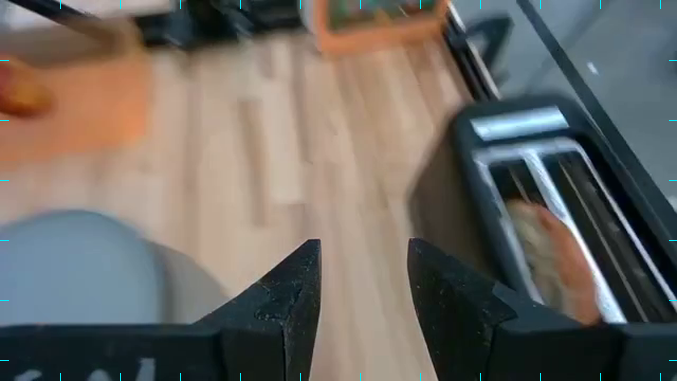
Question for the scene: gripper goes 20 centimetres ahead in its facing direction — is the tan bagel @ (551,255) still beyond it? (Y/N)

N

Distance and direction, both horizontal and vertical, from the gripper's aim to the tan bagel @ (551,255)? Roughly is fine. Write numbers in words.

twelve centimetres to the right, five centimetres down

